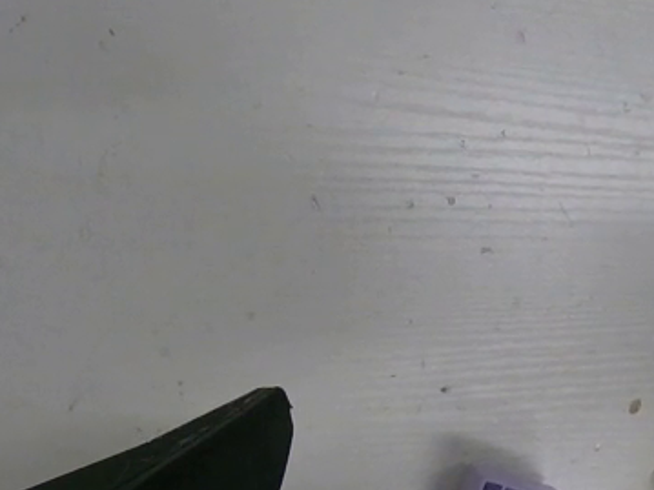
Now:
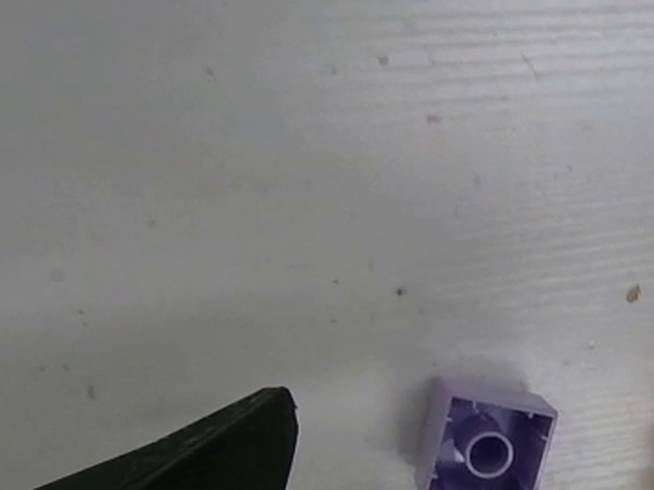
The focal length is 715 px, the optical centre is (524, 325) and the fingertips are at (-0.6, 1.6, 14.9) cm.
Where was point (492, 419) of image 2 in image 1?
out of view
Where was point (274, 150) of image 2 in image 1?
[355, 264]
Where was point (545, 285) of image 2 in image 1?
[563, 393]
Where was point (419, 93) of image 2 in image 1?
[477, 229]
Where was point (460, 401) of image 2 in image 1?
[491, 484]
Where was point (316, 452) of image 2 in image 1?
out of view
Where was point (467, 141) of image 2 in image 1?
[511, 270]
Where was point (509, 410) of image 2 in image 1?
out of view
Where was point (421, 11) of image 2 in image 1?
[485, 167]
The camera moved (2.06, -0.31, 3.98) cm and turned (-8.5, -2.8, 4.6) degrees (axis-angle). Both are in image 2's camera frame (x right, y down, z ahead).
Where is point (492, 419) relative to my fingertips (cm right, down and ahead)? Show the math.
Match in image 1: out of view, so can't triangulate
Depth ~ 20.3 cm
Right of the camera = (x - centre x) * depth / focal length = (492 - 524) * 20.3 / 715 = -0.9 cm
Down from the camera = (y - centre y) * depth / focal length = (419 - 325) * 20.3 / 715 = 2.7 cm
From the fingertips = (right, down, depth) - fingertips = (-0.9, 2.7, 20.3) - (-0.6, 1.6, 14.9) = (-0.3, 1.1, 5.4) cm
Between the fingers? no
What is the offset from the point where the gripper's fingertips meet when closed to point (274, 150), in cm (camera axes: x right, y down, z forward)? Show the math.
Match in image 1: (355, 264)
Lens distortion: small
Corrected for the turn = (355, 264) rotated by (8.5, 2.8, -4.6) degrees = (379, 169)
Disparity in x = 379 - 274 = 105 px
Pixels from centre = 379 - 524 = -145 px
Depth = (focal length * move right - pixels from centre * move ahead) / disparity = (715 * 2.06 - (-145) * 3.98) / 105 = (1472.9 - (-577.1)) / 105 = 2050 / 105 = 19.5 cm
Right of the camera = (x - centre x) * depth / focal length = (274 - 524) * 19.5 / 715 = -6.8 cm
Down from the camera = (y - centre y) * depth / focal length = (150 - 325) * 19.5 / 715 = -4.8 cm
From the fingertips = (right, down, depth) - fingertips = (-6.8, -4.8, 19.5) - (-0.6, 1.6, 14.9) = (-6.2, -6.4, 4.6) cm
Between the fingers? no
